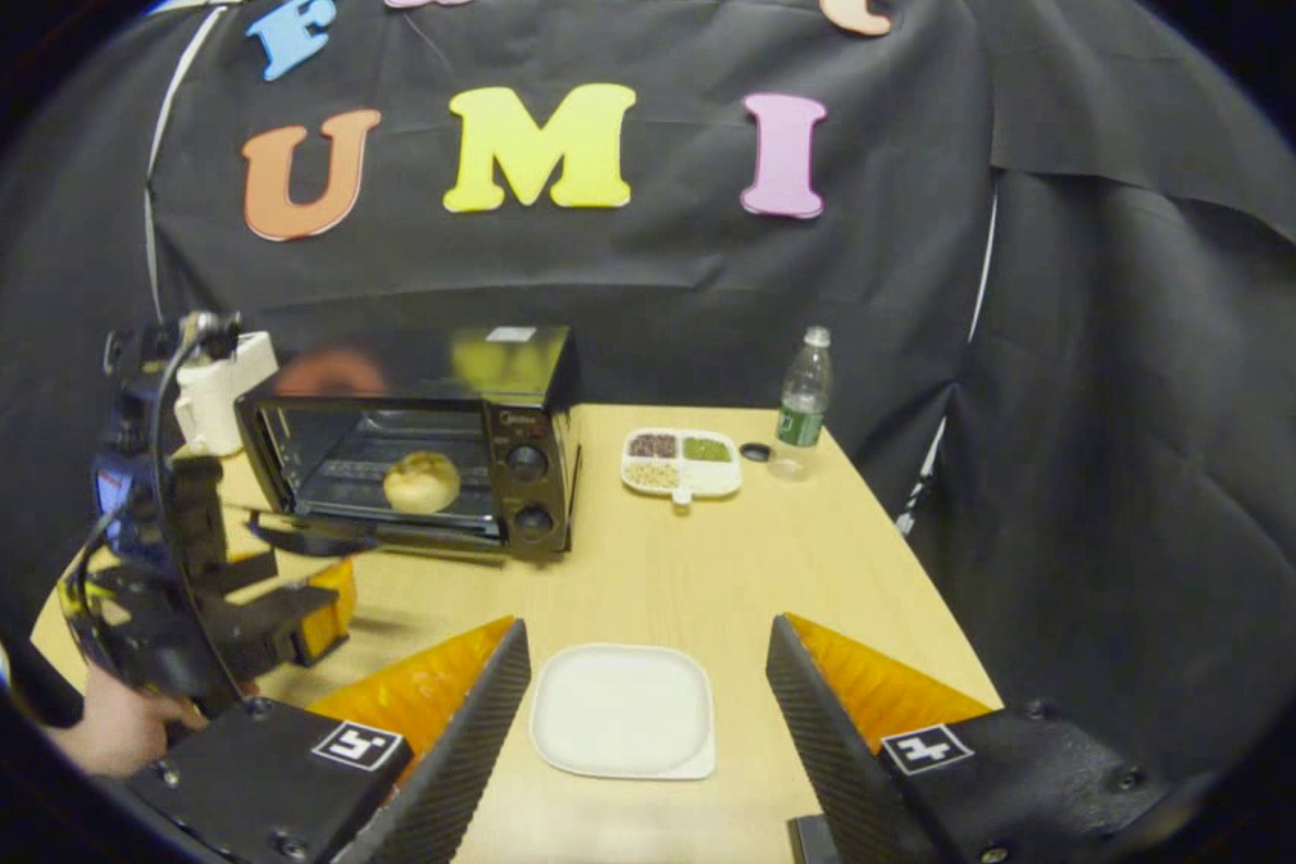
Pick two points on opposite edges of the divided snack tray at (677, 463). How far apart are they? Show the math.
Real size ≈ 15.6 cm
Edge pixels: (620, 462), (739, 469)
Size in the image = √((739 − 620)² + (469 − 462)²) = 119 px
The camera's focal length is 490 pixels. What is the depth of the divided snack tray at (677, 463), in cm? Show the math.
Depth = focal length × real size ÷ size in the image = 490 × 15.6 ÷ 119 = 64.2 cm
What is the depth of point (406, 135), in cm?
69.6
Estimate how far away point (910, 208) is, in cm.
80.4
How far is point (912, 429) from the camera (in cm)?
103.8
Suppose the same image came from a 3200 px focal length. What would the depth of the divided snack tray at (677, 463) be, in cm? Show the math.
Depth = focal length × real size ÷ size in the image = 3200 × 15.6 ÷ 119 = 419.5 cm
